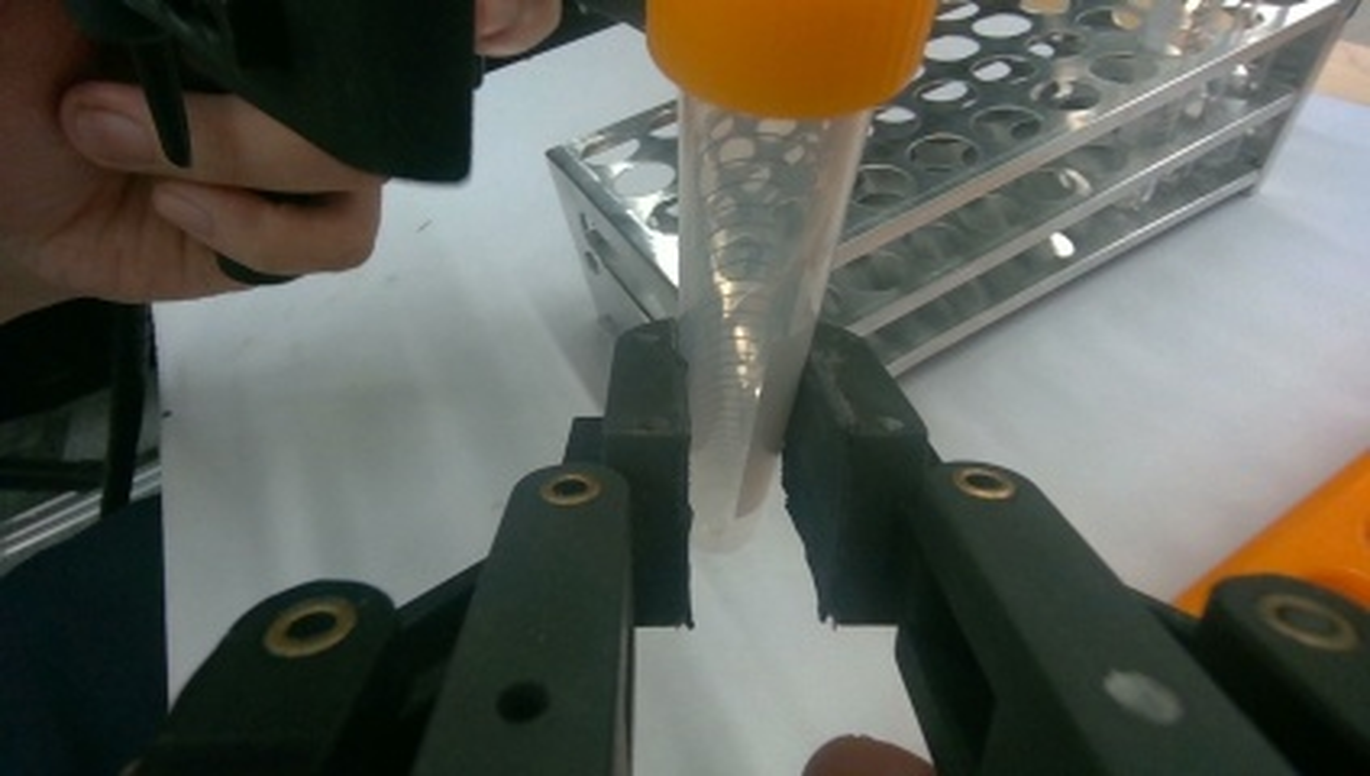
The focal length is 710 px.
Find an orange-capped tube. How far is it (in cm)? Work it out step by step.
Position in the image: (773, 56)
Endpoints: (657, 59), (919, 59)
Size in the image = 919 - 657 = 262 px
Actual size ≈ 2.1 cm
Distance = focal length * actual size / size in the image = 710 * 2.1 / 262 = 5.7 cm
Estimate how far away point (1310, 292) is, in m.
0.235
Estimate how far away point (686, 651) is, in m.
0.186
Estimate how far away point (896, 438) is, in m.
0.077
